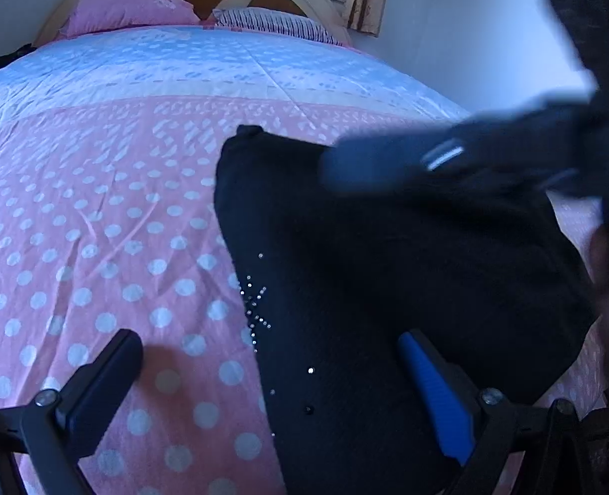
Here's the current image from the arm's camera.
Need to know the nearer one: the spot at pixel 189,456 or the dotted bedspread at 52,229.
The spot at pixel 189,456, by the look of it.
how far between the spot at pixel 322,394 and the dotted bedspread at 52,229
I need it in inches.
About 6.5 inches apart.
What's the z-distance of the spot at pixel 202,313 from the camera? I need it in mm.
I'd estimate 123 millimetres.
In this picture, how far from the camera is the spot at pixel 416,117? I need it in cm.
Roughly 47.2 centimetres.
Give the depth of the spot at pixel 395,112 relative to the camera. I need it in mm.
Its depth is about 452 millimetres.
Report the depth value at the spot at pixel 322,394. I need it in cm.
Roughly 8.8 centimetres from the viewpoint.
